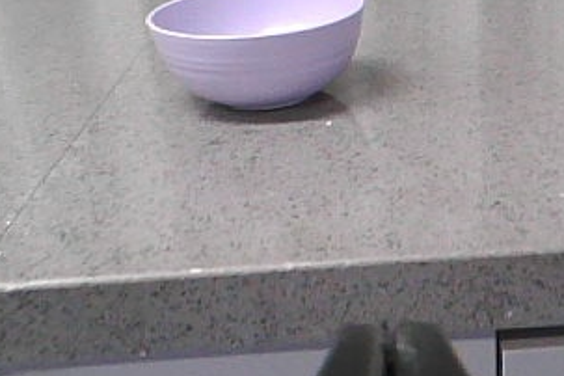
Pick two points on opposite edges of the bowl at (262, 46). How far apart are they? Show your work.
True size ≈ 11.6 cm
Edge pixels: (157, 46), (356, 46)
Apparent size = 356 - 157 = 199 px
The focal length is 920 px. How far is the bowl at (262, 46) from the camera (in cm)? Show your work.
Depth = focal length * true size / apparent size = 920 * 11.6 / 199 = 53.6 cm
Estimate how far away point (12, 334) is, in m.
0.394
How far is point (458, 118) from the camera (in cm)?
53.4
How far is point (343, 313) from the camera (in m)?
0.398
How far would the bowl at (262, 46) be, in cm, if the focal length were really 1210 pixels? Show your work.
Depth = focal length * true size / apparent size = 1210 * 11.6 / 199 = 70.5 cm
